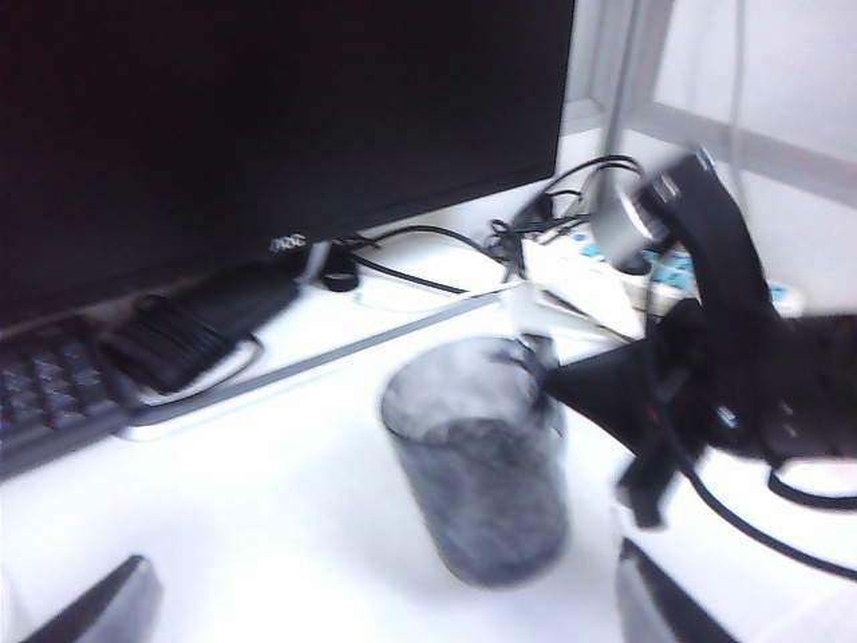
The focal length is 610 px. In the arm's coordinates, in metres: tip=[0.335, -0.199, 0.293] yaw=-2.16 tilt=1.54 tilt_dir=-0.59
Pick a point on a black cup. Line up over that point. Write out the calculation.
Black cup: pixel (476, 461)
Spot straight below the gripper: below the image
Gap right in the image ≈ 0.024 m
Gap up in the image ≈ 0.124 m
Image right, in the arm's axes = (cos(yaw), sin(yaw)) = (cos(-2.16), sin(-2.16)) = (-0.556, -0.831)
Image up, in the arm's axes = (-sin(yaw), cos(yaw)) = (0.831, -0.556)
Move = gap right × image right + gap up × image up = 0.024 × (-0.556, -0.831) + 0.124 × (0.831, -0.556) = (0.090, -0.089) m
New position = tip + move = (0.335, -0.199) + (0.090, -0.089) = (0.425, -0.288) m
Distance to move = √(0.090² + (-0.089)²) = 0.127 m
Already lined up (within 0.02 m)? 0.127 ≥ 0.02, so no
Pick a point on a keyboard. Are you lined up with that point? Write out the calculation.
Keyboard: pixel (54, 394)
Spot straight below the gripper: below the image
Gap right in the image ≈ -0.244 m
Gap up in the image ≈ 0.255 m
Image right, in the arm's axes = (cos(yaw), sin(yaw)) = (cos(-2.16), sin(-2.16)) = (-0.556, -0.831)
Image up, in the arm's axes = (-sin(yaw), cos(yaw)) = (0.831, -0.556)
Move = gap right × image right + gap up × image up = -0.244 × (-0.556, -0.831) + 0.255 × (0.831, -0.556) = (0.348, 0.061) m
New position = tip + move = (0.335, -0.199) + (0.348, 0.061) = (0.683, -0.138) m
Distance to move = √(0.348² + 0.061²) = 0.353 m
Lined up (within 0.02 m)? 0.353 ≥ 0.02, so no
